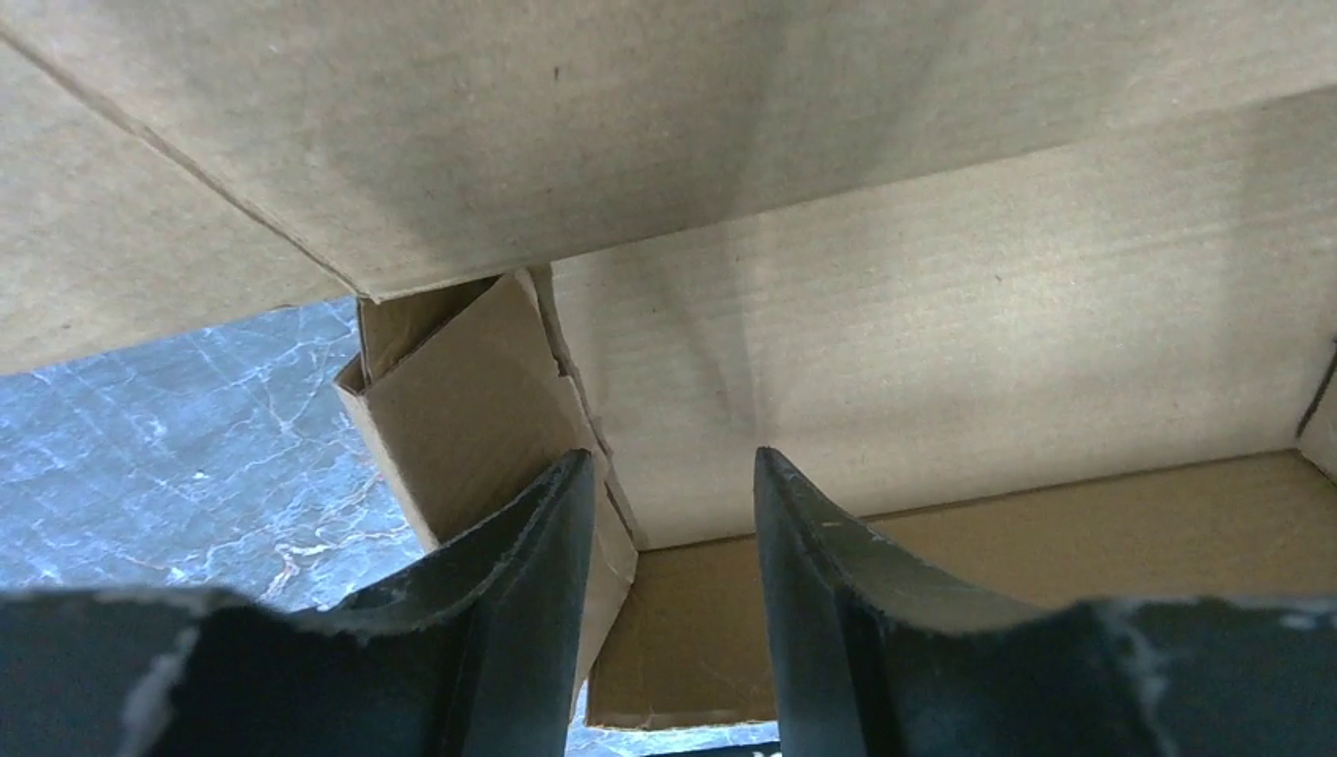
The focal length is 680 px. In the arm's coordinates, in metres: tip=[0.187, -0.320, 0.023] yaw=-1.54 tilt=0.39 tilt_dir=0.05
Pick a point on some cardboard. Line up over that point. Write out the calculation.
Cardboard: pixel (465, 413)
Going straight down, the gripper lands at: (671, 437)
Gap right in the image ≈ -0.035 m
Gap up in the image ≈ 0.026 m
Image right, in the arm's axes = (cos(yaw), sin(yaw)) = (cos(-1.54), sin(-1.54)) = (0.031, -1.000)
Image up, in the arm's axes = (-sin(yaw), cos(yaw)) = (1.000, 0.031)
Move = gap right · image right + gap up · image up = -0.035 · (0.031, -1.000) + 0.026 · (1.000, 0.031) = (0.025, 0.036) m
Target = tip + move = (0.187, -0.320) + (0.025, 0.036) = (0.212, -0.284) m
Distance to move = √(0.025² + 0.036²) = 0.044 m
Lined up before the move (within 0.02 m)? 0.044 ≥ 0.02, so no
